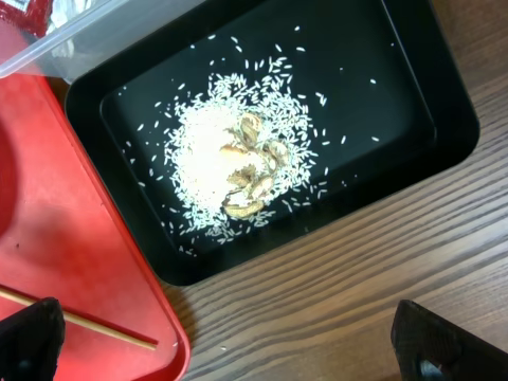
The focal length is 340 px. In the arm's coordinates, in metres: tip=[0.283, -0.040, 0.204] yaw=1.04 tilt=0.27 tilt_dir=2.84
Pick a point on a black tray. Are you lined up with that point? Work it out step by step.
Black tray: pixel (370, 40)
Spot straight below the gripper: (243, 190)
Error right in the image ≈ 0.099 m
Error up in the image ≈ 0.121 m
Image right, in the arm's axes = (cos(yaw), sin(yaw)) = (cos(1.04), sin(1.04)) = (0.506, 0.862)
Image up, in the arm's axes = (-sin(yaw), cos(yaw)) = (-0.862, 0.506)
Move = error right * image right + error up * image up = 0.099 * (0.506, 0.862) + 0.121 * (-0.862, 0.506) = (-0.054, 0.147) m
Goal = tip + move = (0.283, -0.040) + (-0.054, 0.147) = (0.229, 0.107) m
Distance to move = sqrt((-0.054)^2 + 0.147^2) = 0.157 m
Lined up (within 0.02 m)? 0.157 >= 0.02, so no
